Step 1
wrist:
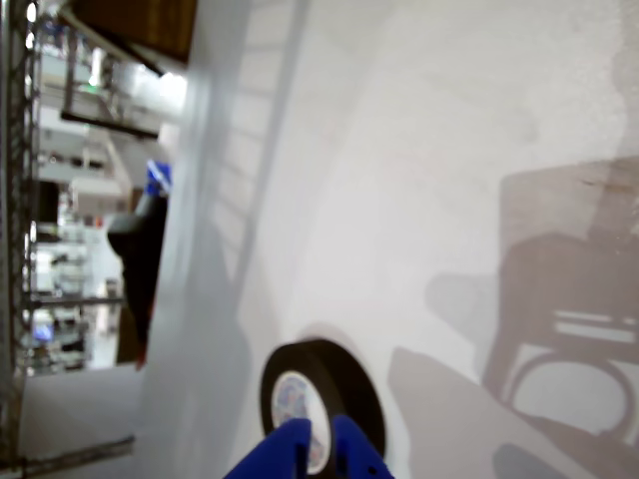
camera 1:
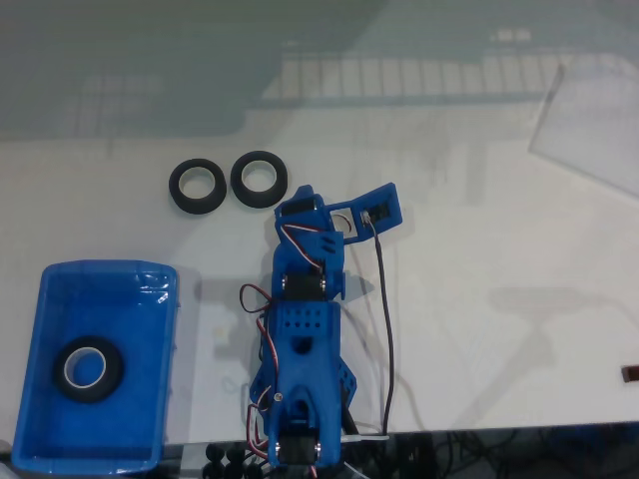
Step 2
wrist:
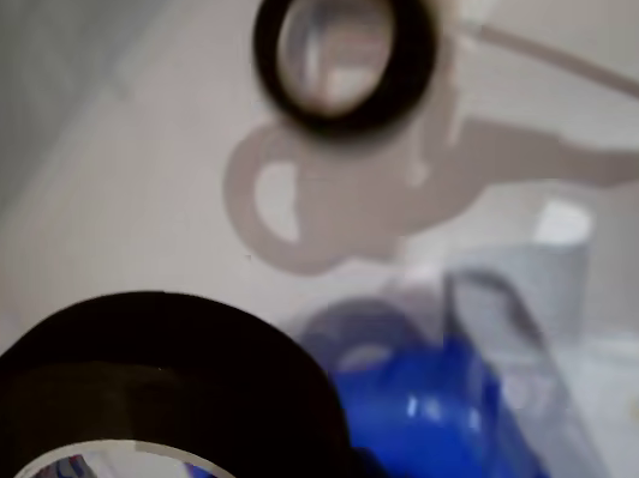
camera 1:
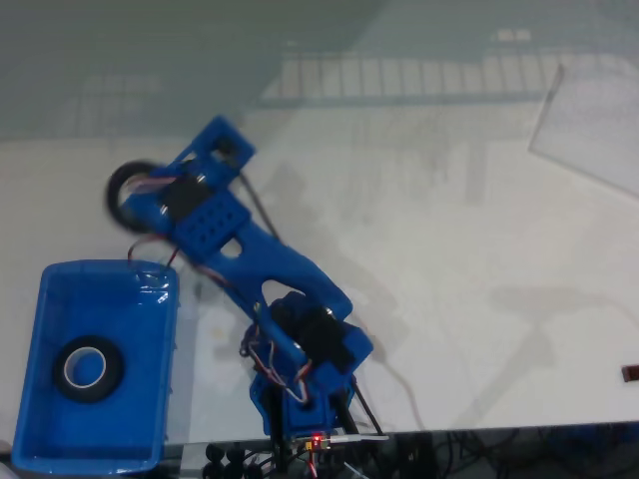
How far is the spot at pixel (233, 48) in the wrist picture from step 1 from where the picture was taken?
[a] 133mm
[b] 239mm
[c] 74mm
[b]
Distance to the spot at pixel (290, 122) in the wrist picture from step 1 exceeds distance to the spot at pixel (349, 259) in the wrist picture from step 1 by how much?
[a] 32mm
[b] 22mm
[a]
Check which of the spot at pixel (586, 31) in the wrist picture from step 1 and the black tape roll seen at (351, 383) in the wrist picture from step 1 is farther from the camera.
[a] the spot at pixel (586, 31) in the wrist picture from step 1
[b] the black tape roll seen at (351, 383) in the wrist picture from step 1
[b]
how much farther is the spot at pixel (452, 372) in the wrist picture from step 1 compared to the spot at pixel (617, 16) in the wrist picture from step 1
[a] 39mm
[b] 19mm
[a]
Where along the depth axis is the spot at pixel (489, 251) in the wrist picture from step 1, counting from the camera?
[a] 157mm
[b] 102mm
[b]
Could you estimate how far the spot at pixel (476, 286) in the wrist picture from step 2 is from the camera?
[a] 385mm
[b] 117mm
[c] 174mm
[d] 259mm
[c]
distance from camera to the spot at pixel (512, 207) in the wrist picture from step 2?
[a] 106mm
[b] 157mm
[b]
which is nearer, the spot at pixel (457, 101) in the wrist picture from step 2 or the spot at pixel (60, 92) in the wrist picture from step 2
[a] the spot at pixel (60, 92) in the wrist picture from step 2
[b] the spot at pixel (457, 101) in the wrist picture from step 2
[b]
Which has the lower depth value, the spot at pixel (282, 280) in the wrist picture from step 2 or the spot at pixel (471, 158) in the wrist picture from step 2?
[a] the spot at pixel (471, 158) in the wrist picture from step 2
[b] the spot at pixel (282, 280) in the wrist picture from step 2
[a]
